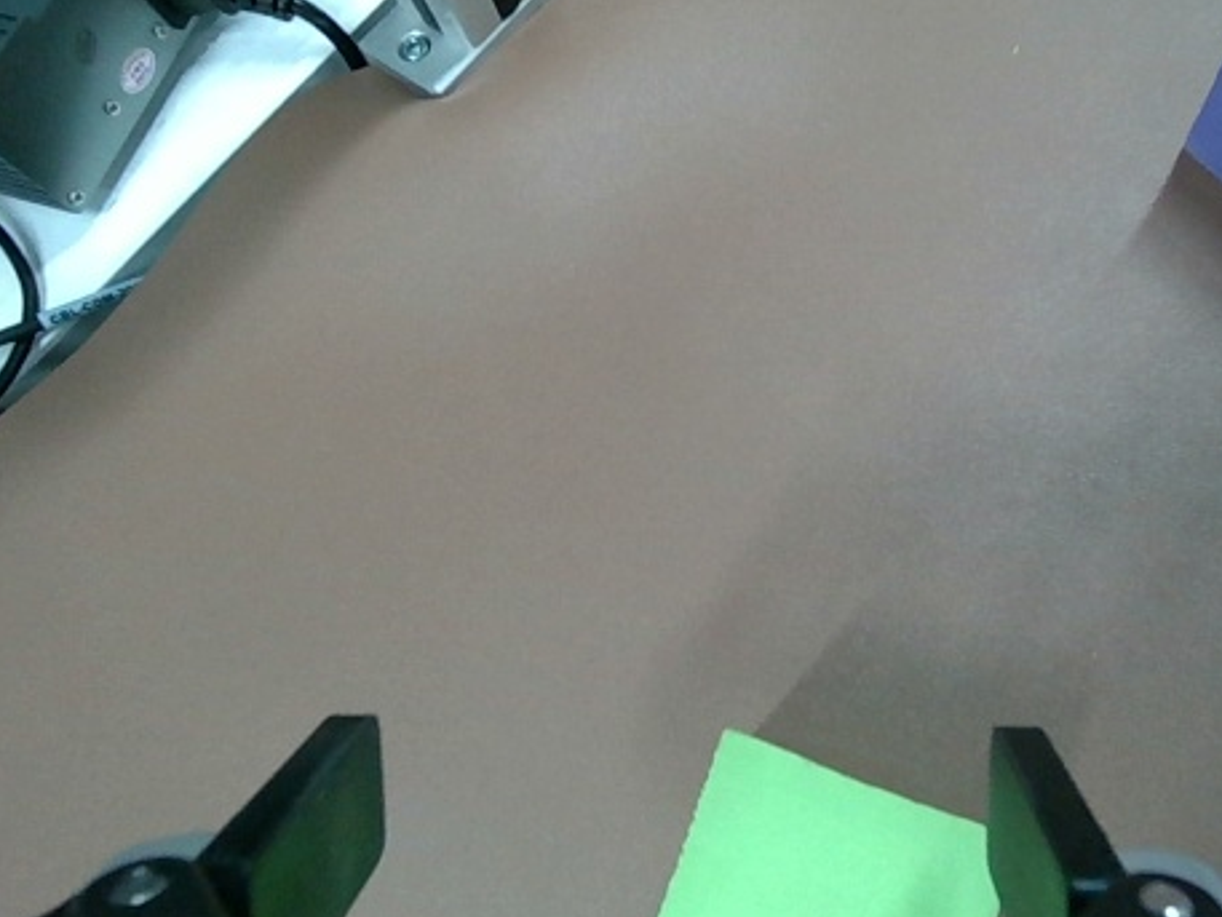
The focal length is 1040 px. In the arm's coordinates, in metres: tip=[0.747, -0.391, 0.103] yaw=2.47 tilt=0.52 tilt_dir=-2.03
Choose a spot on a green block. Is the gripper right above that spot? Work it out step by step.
Green block: pixel (824, 896)
Spot straight below the gripper: (727, 789)
Gap right in the image ≈ 0.018 m
Gap up in the image ≈ -0.020 m
Image right, in the arm's axes = (cos(yaw), sin(yaw)) = (cos(2.47), sin(2.47)) = (-0.783, 0.622)
Image up, in the arm's axes = (-sin(yaw), cos(yaw)) = (-0.622, -0.783)
Move = gap right × image right + gap up × image up = 0.018 × (-0.783, 0.622) + (-0.020) × (-0.622, -0.783) = (-0.002, 0.027) m
New position = tip + move = (0.747, -0.391) + (-0.002, 0.027) = (0.745, -0.364) m
Length of the move = √((-0.002)² + 0.027²) = 0.027 m
Lined up (within 0.02 m)? 0.027 ≥ 0.02, so no
